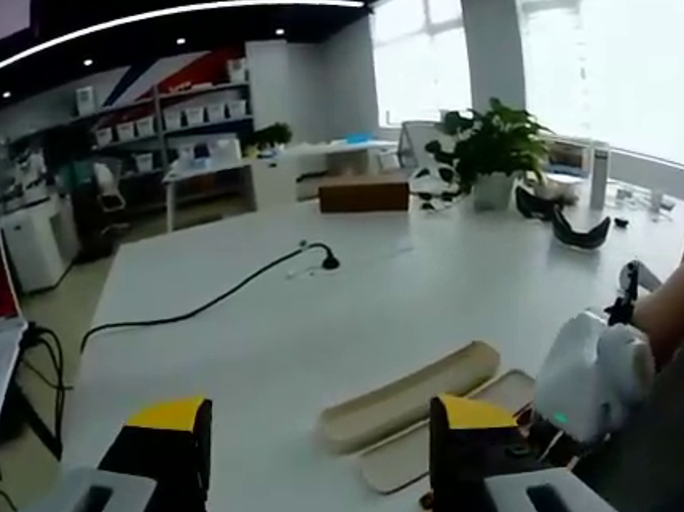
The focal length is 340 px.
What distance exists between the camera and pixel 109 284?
0.727 metres

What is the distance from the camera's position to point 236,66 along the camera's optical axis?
16.960 feet

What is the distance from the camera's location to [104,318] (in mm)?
577

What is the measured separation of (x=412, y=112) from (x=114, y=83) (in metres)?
5.178

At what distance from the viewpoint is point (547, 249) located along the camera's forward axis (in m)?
0.726

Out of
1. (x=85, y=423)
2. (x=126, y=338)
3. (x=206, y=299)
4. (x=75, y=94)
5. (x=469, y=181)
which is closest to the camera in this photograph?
(x=85, y=423)

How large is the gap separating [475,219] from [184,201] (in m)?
4.970

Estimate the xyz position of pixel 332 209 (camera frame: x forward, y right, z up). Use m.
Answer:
(1.129, -0.032, 0.155)

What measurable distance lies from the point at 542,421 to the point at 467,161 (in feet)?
3.073

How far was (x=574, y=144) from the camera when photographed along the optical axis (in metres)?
1.691

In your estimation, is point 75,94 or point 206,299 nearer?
point 206,299

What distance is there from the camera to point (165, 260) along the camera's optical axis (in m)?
0.850

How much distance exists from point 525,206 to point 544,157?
0.197m

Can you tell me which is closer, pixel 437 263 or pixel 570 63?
pixel 437 263

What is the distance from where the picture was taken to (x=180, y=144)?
16.688 feet

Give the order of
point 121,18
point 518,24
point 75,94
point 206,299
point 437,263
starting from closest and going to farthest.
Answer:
1. point 206,299
2. point 437,263
3. point 518,24
4. point 121,18
5. point 75,94

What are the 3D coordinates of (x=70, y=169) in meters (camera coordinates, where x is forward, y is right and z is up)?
(3.101, -3.381, 1.052)

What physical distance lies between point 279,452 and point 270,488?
0.049 m

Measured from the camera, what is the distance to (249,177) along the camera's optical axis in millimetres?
3187

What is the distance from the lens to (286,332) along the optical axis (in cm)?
52.4

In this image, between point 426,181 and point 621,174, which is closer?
point 426,181

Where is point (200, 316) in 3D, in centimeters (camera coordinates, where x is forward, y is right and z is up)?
(58.2, -26.3, -11.4)

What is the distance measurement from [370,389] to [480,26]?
3.637 m
